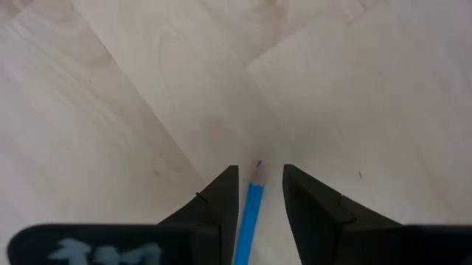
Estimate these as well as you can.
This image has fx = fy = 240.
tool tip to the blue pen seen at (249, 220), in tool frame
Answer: 0cm left, then 3cm down, then 0cm forward
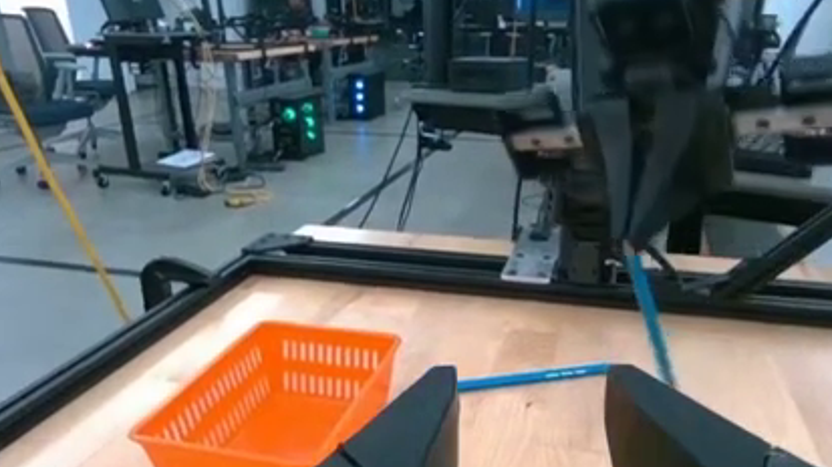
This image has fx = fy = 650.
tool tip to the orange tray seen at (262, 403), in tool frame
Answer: 17cm left, then 19cm down, then 32cm forward
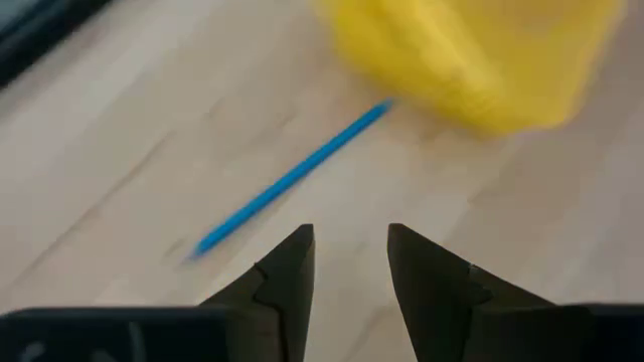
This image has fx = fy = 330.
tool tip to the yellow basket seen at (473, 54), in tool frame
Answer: 7cm right, then 6cm up, then 10cm forward
